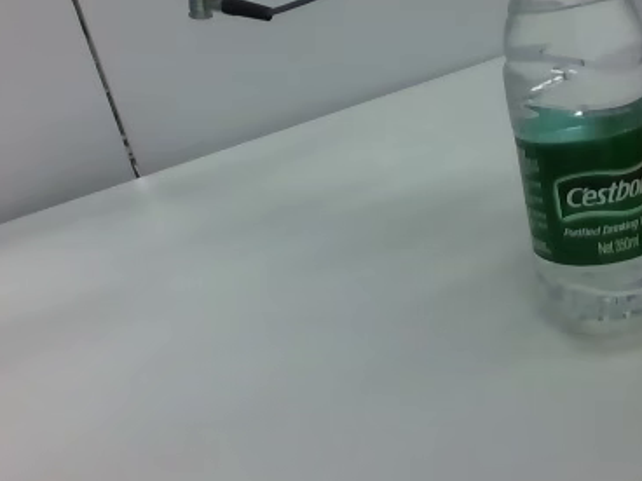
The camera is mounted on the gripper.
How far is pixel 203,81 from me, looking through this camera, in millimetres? 870
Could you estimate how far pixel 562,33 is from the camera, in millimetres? 389
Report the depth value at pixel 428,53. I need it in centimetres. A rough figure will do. 91
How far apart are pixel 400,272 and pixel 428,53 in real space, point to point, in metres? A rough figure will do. 0.39
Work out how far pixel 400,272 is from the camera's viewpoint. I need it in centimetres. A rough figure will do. 57
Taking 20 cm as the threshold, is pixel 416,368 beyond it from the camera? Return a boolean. True
